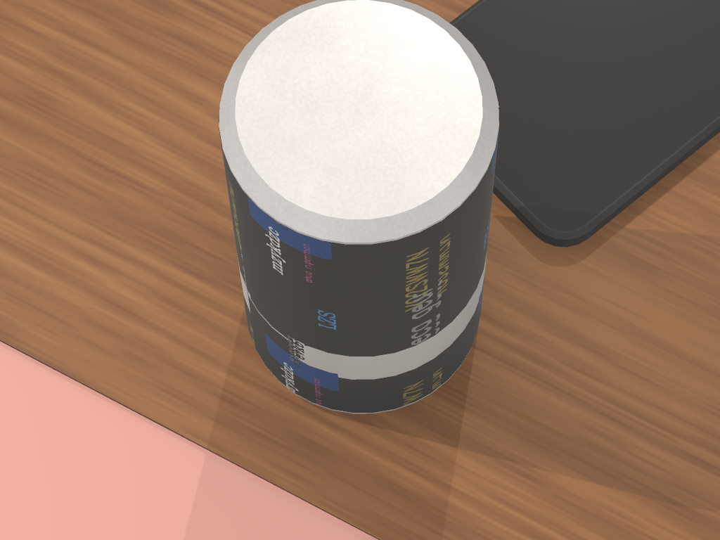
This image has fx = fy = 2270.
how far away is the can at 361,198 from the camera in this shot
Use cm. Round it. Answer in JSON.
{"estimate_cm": 52}
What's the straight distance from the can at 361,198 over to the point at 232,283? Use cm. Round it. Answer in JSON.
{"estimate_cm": 13}
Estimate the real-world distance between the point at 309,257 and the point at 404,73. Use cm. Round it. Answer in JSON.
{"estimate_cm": 5}
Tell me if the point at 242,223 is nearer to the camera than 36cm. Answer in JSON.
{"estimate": false}
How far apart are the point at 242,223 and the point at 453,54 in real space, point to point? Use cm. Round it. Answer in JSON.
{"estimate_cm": 7}
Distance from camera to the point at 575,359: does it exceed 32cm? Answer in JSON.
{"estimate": true}
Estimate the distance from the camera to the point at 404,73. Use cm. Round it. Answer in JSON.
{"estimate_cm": 53}
